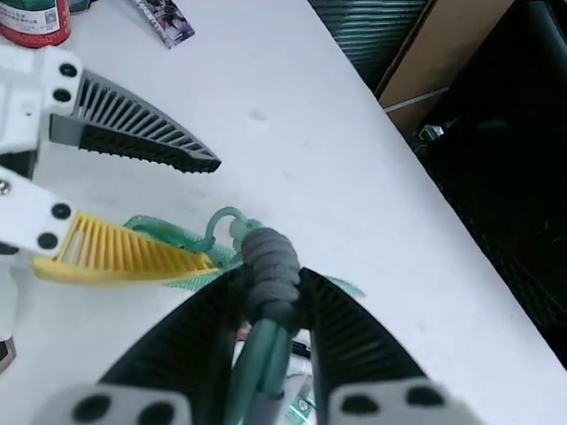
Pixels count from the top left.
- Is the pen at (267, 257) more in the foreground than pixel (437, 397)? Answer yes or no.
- no
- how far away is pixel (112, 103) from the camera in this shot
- 16.9 cm
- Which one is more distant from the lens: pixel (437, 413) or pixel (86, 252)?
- pixel (86, 252)
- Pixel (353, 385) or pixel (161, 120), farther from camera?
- pixel (161, 120)
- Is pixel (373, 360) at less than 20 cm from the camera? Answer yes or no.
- yes
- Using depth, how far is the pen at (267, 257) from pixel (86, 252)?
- 6.7 cm
